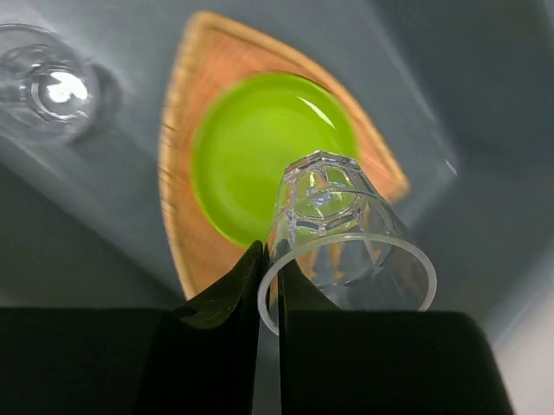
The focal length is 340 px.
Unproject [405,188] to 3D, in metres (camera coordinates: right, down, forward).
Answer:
(0.128, -0.018, 0.360)

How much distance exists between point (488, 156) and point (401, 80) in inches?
4.43

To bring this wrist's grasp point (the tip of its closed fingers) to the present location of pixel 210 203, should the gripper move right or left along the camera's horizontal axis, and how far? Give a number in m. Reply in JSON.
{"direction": "left", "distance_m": 0.056}

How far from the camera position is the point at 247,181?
0.980ft

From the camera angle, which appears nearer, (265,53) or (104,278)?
(104,278)

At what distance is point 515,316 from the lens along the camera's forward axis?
0.836ft

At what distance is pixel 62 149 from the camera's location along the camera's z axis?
267 mm

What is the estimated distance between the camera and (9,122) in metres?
0.25

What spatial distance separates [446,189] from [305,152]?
0.518 ft

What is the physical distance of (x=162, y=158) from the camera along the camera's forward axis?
10.29 inches

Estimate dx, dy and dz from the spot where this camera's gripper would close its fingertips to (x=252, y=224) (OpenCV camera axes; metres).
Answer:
(-0.023, -0.002, 0.155)

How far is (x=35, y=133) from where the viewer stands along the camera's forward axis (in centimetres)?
25.9

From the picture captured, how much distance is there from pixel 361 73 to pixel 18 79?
0.943 ft

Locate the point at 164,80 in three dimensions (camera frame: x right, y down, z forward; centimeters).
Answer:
(-10.0, -10.4, 28.2)

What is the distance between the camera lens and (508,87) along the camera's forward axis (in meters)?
0.26

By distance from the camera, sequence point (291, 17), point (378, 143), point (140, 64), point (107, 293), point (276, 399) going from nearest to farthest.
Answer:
point (276, 399)
point (107, 293)
point (140, 64)
point (291, 17)
point (378, 143)

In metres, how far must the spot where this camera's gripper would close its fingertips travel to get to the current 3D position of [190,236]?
0.15

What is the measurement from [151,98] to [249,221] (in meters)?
0.13

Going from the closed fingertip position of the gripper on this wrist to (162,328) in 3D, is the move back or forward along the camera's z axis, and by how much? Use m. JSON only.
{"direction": "back", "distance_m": 0.115}

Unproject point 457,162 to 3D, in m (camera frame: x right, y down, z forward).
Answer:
(0.183, -0.045, 0.357)

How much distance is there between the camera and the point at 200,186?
0.28m

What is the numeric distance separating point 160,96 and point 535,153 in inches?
12.52

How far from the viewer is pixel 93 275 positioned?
25.3 centimetres

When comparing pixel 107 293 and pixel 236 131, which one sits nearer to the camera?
pixel 107 293

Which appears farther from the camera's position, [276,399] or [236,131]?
[236,131]

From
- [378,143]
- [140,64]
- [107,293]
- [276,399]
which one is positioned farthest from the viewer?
[378,143]

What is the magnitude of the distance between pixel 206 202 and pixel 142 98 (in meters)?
0.10
